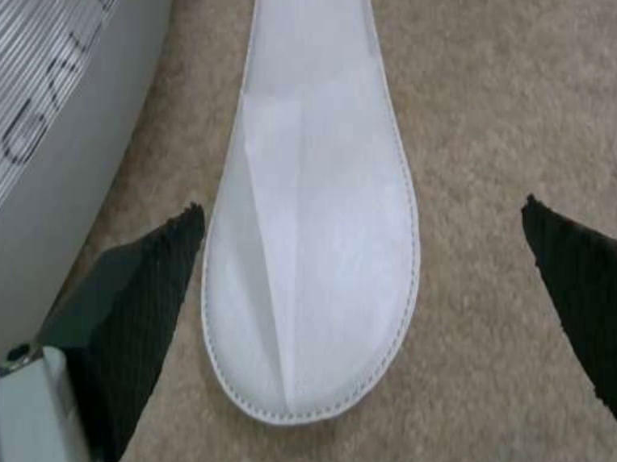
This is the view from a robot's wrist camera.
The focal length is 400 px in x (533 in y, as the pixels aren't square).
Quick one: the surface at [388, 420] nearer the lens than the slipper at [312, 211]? Yes.
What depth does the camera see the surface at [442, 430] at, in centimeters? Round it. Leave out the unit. 15
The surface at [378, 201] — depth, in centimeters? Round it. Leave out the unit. 19
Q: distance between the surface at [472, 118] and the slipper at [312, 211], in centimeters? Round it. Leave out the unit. 10
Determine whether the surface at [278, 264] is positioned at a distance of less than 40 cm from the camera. Yes.
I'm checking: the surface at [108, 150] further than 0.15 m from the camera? Yes.
